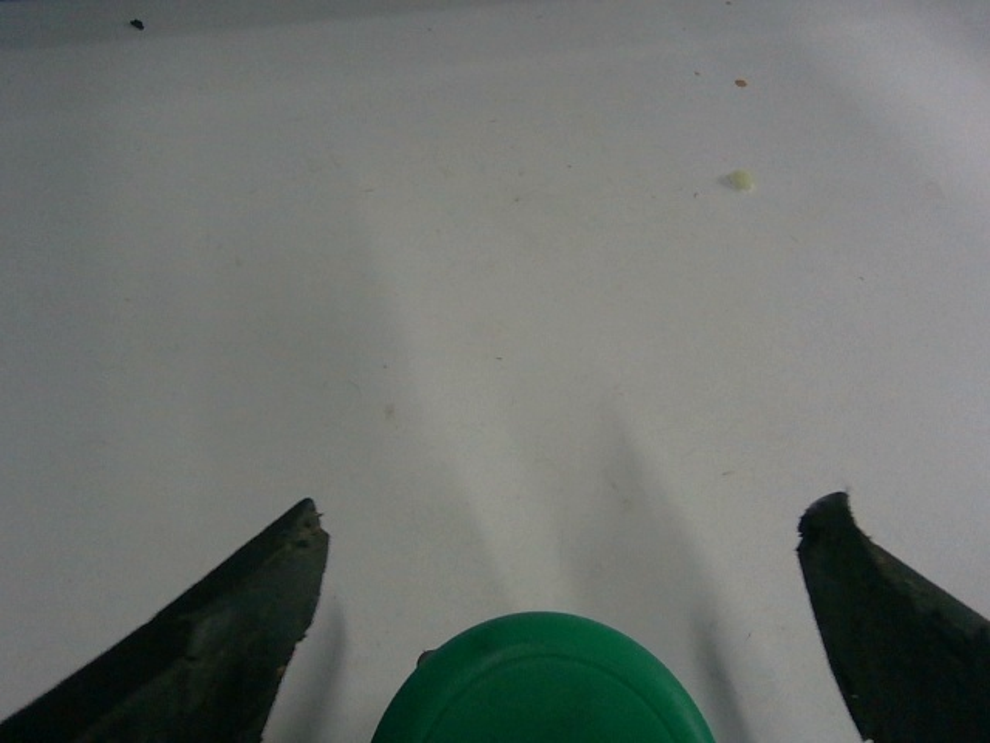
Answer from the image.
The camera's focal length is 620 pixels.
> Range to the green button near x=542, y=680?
7.5 centimetres.
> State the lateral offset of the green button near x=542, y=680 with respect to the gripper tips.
Left by 0.4 centimetres.
